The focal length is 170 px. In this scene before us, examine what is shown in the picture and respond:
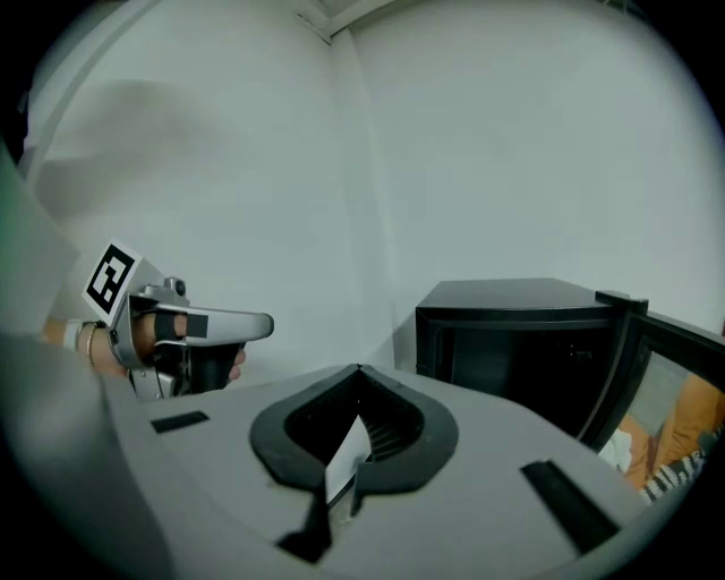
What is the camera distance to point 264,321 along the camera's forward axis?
141 millimetres

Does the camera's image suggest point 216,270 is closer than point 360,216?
Yes

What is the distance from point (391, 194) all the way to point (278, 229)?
17.26 inches

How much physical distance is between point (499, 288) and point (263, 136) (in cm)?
75.3

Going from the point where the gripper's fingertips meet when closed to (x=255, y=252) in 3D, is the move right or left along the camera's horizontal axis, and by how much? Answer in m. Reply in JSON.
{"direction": "left", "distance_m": 0.255}

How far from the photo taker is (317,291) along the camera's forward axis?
544 mm

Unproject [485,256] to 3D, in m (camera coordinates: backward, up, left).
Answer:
(-0.481, 0.083, -0.403)

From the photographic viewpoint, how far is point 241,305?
347 mm

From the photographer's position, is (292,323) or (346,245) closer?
(292,323)

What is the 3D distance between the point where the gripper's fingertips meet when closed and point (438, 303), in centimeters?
23.6

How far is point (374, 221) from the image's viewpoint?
0.609 metres

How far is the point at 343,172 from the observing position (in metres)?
0.642

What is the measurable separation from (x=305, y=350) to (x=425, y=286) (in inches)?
18.47

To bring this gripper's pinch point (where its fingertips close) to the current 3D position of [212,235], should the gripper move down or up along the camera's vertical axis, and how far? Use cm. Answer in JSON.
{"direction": "up", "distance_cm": 15.5}

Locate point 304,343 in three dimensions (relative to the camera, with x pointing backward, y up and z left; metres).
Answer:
(-0.489, -0.188, 0.175)

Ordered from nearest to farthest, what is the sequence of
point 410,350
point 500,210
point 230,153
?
point 230,153, point 500,210, point 410,350

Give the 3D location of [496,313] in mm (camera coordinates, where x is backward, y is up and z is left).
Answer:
(-212, -46, -200)

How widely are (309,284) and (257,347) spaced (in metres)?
0.234

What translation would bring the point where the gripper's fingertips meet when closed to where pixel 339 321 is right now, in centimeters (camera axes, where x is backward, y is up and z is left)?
(-51.5, -9.2, 7.6)

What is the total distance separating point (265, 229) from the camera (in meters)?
0.400

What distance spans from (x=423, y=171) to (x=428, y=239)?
0.253 metres

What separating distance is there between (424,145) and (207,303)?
0.812m

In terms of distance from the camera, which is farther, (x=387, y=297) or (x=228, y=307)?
(x=387, y=297)

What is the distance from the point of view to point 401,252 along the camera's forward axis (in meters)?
0.636

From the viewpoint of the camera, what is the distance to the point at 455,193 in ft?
1.618

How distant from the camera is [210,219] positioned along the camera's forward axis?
28.5 centimetres

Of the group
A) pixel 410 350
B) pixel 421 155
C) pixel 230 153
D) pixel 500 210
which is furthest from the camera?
pixel 410 350
